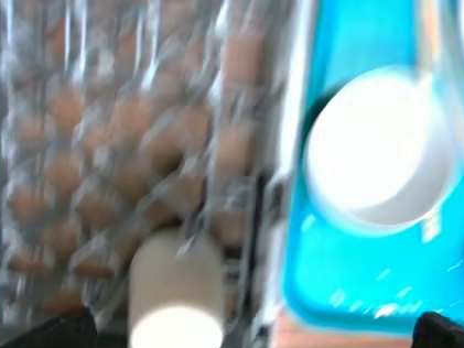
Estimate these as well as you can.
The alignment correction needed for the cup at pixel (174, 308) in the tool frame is 1.9 inches left and 3.1 inches down.
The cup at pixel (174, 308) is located 5.1 inches from the end effector's fingertips.
